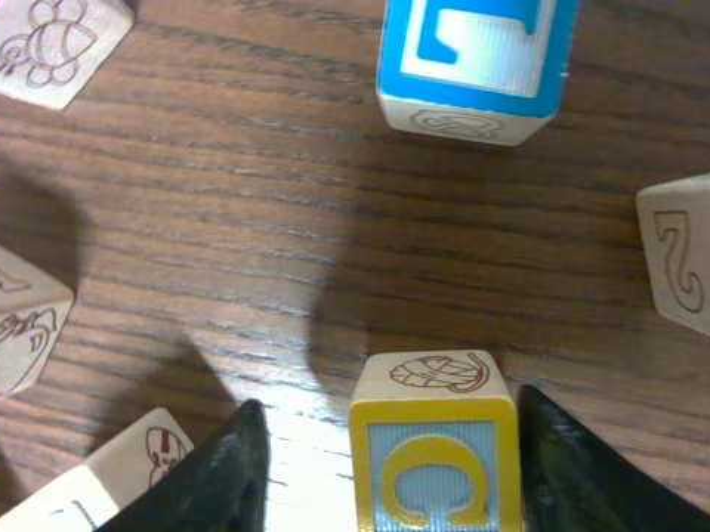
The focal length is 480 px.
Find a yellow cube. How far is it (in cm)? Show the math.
Pixel: (434, 415)
Edges: (353, 445), (517, 439)
Size in pixels = sqrt((517 - 353)^2 + (445 - 439)^2) = 164 px
Physical size ≈ 2.8 cm
Depth = focal length * physical size / size in pixels = 480 * 2.8 / 164 = 8.2 cm
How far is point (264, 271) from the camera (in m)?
0.12
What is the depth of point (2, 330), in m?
0.10
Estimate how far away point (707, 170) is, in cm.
10.5
